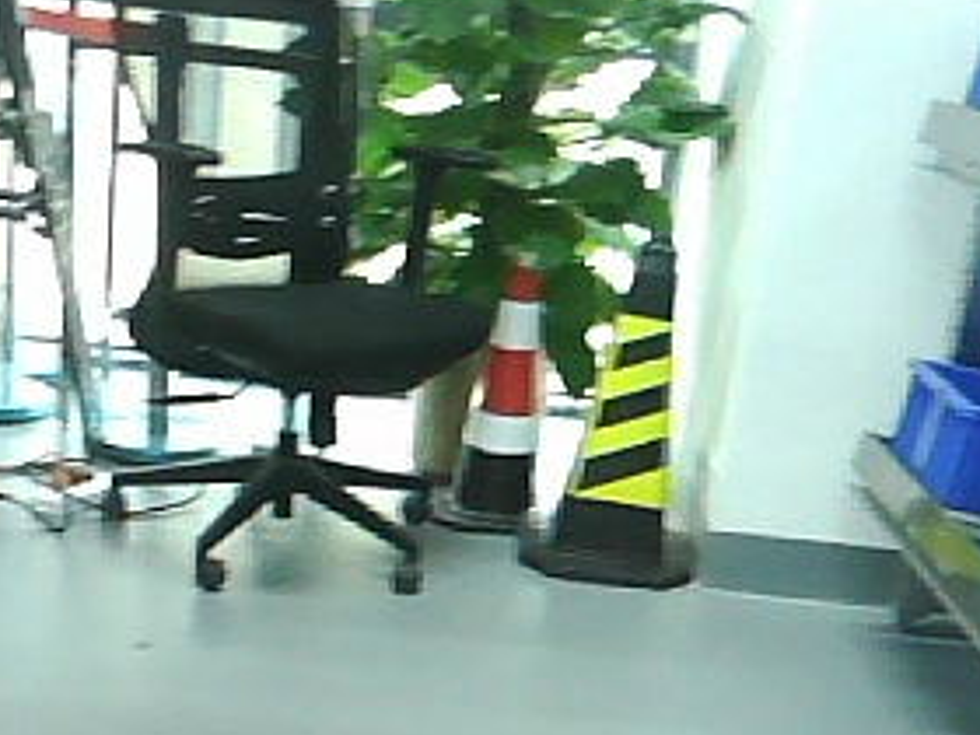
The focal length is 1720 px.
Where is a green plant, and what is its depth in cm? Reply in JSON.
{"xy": [533, 22], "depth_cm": 323.3}
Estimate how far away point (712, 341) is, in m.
3.302
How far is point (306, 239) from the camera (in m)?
3.229
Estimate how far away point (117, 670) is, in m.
2.593
